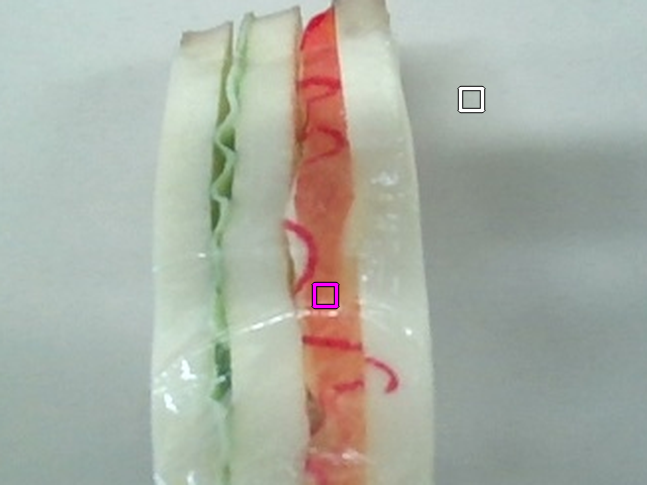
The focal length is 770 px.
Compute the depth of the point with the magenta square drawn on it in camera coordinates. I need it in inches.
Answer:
about 4.7 in
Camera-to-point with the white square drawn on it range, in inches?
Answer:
about 9.1 in
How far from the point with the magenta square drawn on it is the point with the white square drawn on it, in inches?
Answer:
about 5.1 in
